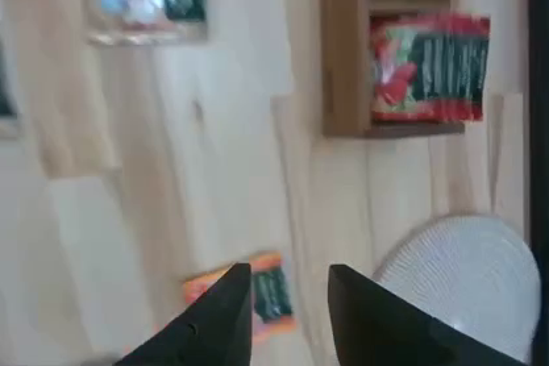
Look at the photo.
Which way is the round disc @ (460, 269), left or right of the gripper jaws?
right
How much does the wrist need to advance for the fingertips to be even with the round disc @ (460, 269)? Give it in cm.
24 cm
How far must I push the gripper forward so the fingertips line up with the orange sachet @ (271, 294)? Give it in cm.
19 cm
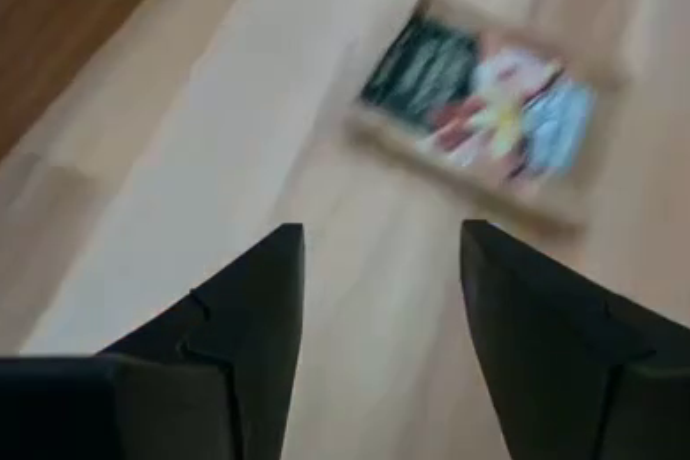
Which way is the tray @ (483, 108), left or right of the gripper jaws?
right
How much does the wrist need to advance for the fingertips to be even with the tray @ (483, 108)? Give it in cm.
8 cm
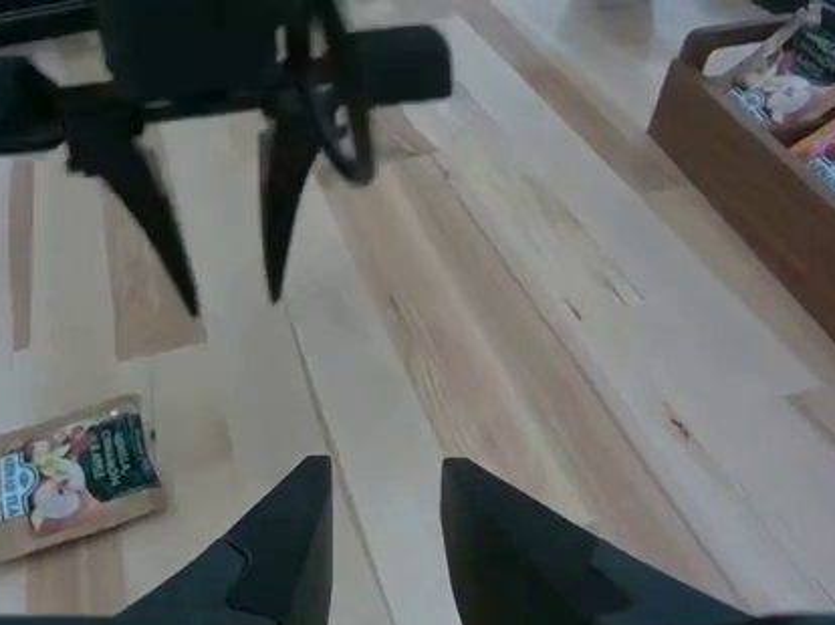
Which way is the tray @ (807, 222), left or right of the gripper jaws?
right
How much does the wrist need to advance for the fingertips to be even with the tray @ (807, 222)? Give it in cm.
22 cm
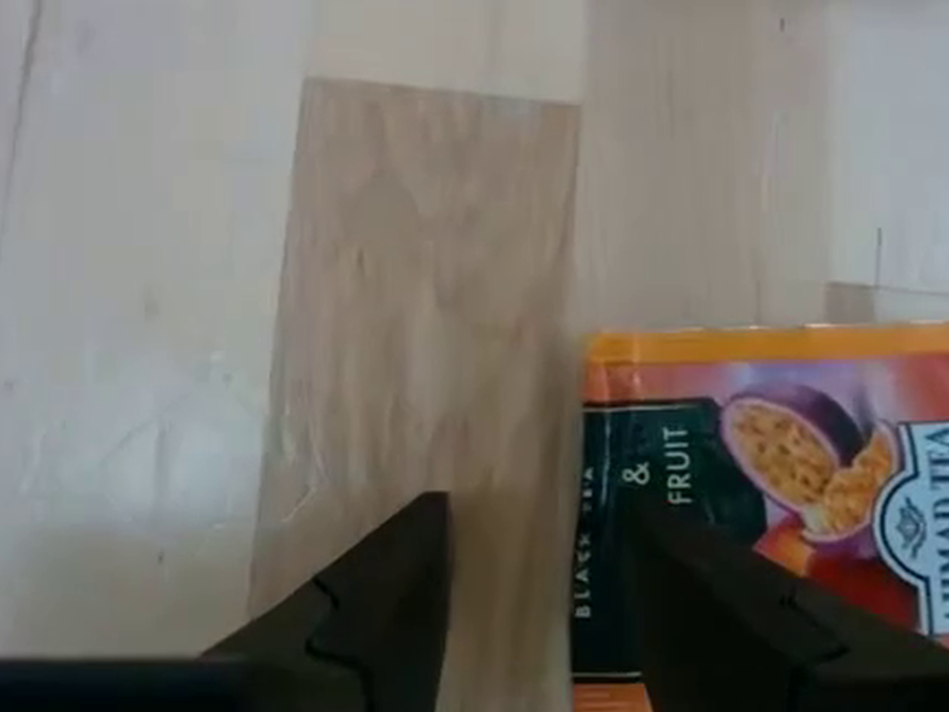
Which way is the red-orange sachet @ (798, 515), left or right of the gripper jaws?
right
